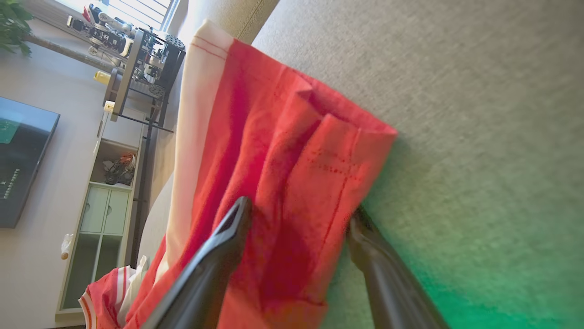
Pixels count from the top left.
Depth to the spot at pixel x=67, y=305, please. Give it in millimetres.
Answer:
1536 mm.
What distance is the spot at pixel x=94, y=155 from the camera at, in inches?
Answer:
79.2 in.
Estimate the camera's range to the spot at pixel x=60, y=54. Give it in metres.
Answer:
2.590 m.
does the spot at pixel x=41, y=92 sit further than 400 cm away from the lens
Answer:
No.
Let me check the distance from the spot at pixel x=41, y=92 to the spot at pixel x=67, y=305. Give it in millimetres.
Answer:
2259 mm.
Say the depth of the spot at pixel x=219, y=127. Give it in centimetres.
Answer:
14.6 cm.
